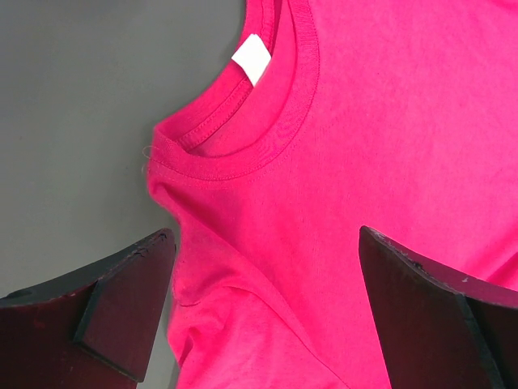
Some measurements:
How close are the fingertips to the red cloth at x=376, y=121, distance-wise?
A: 10.0 centimeters
B: 17.3 centimeters
C: 29.8 centimeters
B
Are the gripper fingertips closer than 28 centimeters to the white neck label at x=252, y=56?
A: Yes
B: No
A
